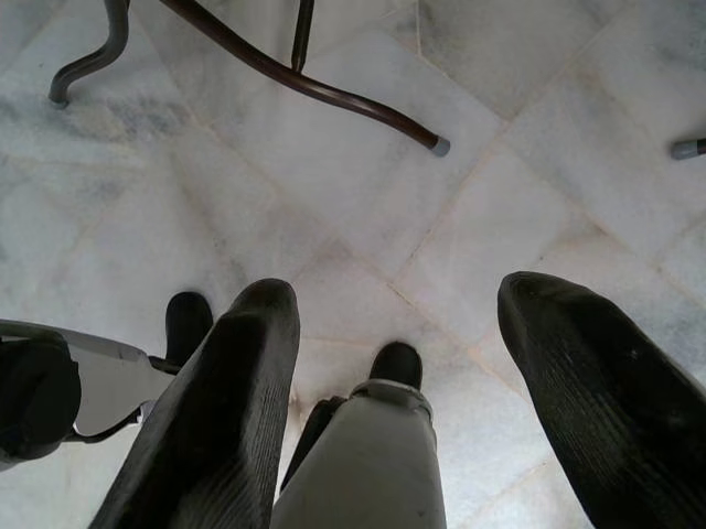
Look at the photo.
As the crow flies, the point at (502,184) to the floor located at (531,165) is 50 mm.
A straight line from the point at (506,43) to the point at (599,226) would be 305 mm long.
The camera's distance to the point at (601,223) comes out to 618 mm.
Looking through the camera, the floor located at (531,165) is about 636 mm away.
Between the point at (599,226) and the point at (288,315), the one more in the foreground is the point at (288,315).
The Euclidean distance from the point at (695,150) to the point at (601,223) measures 152 mm.
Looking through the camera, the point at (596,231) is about 617 mm away.
